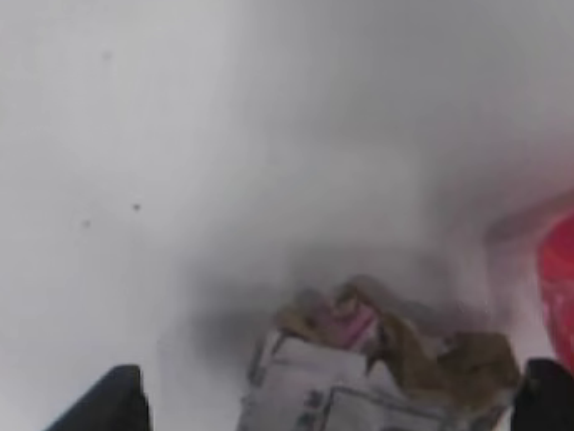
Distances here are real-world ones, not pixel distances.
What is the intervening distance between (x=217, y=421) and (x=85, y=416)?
4.0 cm

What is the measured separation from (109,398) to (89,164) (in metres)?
0.034

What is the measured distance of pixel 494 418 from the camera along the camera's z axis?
107 millimetres

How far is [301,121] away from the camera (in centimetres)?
11.5

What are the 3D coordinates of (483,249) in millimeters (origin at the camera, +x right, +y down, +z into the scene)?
(29, 5, 121)

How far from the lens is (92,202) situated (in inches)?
4.81

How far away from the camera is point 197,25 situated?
11.0 centimetres

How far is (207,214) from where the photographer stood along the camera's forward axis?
0.122 meters

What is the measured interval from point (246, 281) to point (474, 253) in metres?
0.035

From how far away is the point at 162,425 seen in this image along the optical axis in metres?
0.138

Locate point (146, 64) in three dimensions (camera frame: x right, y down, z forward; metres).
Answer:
(-0.019, -0.021, 0.113)

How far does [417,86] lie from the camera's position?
11.1 centimetres

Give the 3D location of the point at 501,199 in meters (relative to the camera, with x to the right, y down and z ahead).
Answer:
(0.031, -0.002, 0.117)

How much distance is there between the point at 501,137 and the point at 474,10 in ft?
0.060

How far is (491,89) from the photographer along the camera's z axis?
0.364 feet

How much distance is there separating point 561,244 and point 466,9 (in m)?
0.034

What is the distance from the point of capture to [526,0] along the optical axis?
10.6cm
